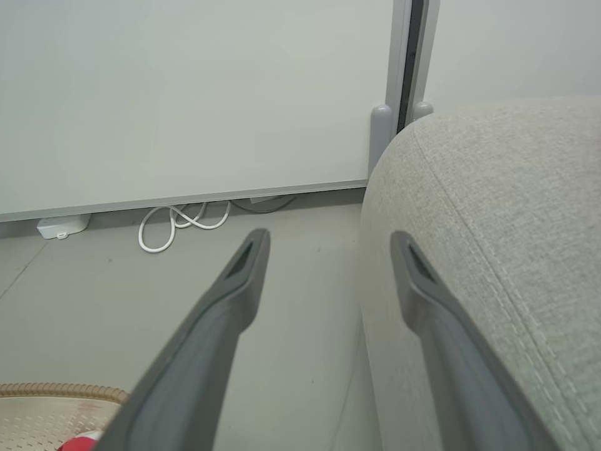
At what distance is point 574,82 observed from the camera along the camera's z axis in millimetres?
523

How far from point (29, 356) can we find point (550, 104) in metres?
0.772

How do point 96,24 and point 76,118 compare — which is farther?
point 76,118

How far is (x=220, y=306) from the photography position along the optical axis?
0.252 feet

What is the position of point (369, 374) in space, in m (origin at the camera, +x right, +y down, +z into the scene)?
(0.100, 0.219, 0.439)

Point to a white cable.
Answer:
(178, 222)

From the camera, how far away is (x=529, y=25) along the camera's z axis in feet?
1.527

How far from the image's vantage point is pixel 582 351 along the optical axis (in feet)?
0.327

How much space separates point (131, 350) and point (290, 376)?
0.261m

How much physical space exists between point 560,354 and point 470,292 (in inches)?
1.81

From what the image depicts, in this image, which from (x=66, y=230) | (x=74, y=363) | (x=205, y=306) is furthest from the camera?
(x=66, y=230)

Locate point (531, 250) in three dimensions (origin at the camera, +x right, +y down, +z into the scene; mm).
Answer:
(111, 12, 135)

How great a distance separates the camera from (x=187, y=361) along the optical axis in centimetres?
6.5

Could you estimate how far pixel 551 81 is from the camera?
0.525 meters

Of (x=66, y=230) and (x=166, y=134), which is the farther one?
(x=66, y=230)

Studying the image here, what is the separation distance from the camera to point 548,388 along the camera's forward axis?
0.101 meters

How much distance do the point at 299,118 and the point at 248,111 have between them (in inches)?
3.65

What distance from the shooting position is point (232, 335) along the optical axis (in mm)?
80
